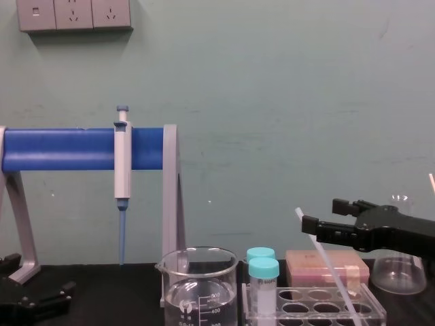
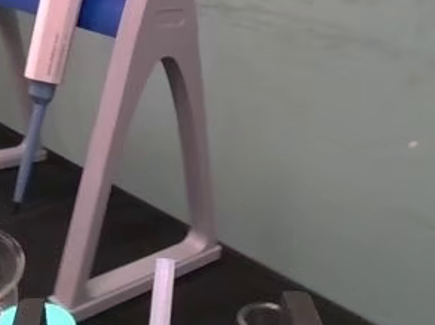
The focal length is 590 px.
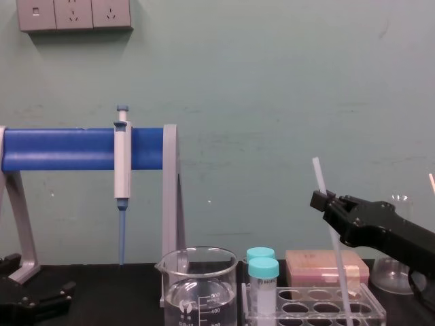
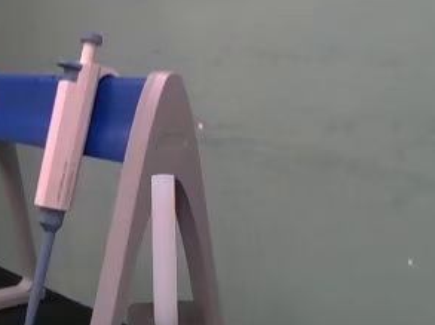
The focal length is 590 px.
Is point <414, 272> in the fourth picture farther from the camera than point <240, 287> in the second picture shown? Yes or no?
yes
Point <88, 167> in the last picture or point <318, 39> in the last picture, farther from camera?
point <88, 167> in the last picture
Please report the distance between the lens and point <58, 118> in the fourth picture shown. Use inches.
17.8 inches
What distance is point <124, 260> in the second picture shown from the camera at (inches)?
20.5 inches
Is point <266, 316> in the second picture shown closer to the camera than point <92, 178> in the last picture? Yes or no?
yes
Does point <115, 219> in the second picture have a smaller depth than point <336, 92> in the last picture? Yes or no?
yes
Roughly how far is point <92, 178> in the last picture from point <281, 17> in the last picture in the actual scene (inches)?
19.0 inches
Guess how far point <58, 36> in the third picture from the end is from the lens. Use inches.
16.6 inches
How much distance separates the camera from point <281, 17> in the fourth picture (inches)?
31.3 inches
